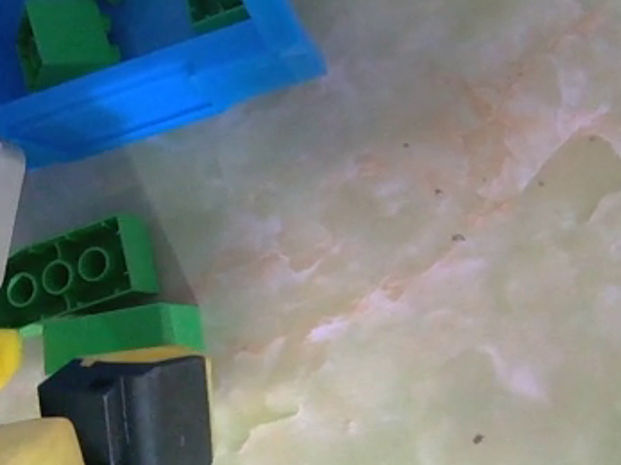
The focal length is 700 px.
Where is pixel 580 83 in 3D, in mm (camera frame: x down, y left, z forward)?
(-57, -103, 253)

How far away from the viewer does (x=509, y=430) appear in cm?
24.6

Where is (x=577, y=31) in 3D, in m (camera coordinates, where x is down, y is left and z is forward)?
(-0.078, -0.103, 0.256)

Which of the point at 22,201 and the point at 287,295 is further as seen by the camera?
the point at 22,201

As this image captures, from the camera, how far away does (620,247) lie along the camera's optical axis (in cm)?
24.2

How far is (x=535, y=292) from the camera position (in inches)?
9.78

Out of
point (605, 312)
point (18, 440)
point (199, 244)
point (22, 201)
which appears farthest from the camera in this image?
point (22, 201)

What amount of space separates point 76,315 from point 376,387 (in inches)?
4.67

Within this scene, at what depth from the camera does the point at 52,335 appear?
0.267 m

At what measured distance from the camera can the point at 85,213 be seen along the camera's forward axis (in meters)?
0.308

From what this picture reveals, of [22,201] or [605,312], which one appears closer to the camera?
[605,312]

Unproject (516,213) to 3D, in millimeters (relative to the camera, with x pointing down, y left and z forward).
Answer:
(-7, -77, 254)

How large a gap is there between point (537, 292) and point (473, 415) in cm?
5.0

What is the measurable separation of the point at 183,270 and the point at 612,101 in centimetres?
18.1

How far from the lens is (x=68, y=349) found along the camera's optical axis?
265mm

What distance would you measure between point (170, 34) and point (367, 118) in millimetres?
97

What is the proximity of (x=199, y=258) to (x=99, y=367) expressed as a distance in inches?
3.81

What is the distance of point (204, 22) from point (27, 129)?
78mm

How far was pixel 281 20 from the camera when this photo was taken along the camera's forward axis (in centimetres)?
22.1

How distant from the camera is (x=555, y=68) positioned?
0.256 m

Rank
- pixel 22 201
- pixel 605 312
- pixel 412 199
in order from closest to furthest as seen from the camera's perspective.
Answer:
pixel 605 312 → pixel 412 199 → pixel 22 201

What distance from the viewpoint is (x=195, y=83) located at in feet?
0.843
